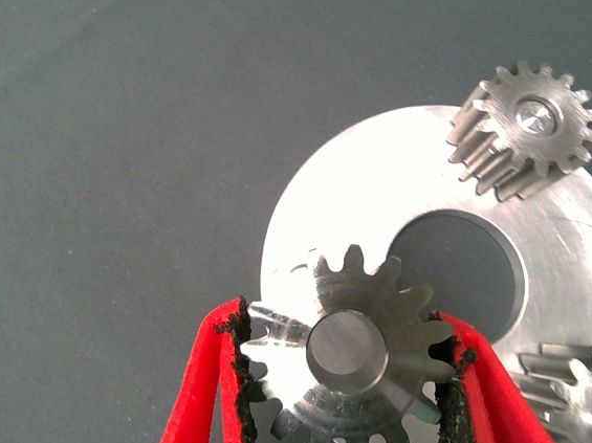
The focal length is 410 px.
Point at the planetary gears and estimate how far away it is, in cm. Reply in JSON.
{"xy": [353, 358], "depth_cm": 7.4}
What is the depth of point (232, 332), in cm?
8.4
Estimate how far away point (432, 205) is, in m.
0.148
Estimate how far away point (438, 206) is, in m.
0.148
